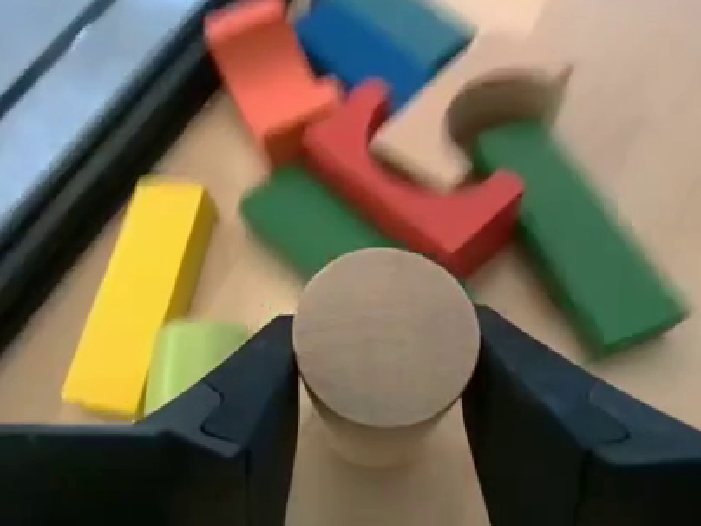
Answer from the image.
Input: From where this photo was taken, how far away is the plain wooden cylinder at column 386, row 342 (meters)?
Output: About 0.085 meters from the camera.
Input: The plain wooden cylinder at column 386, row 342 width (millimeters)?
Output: About 28 millimeters, judging by the image.
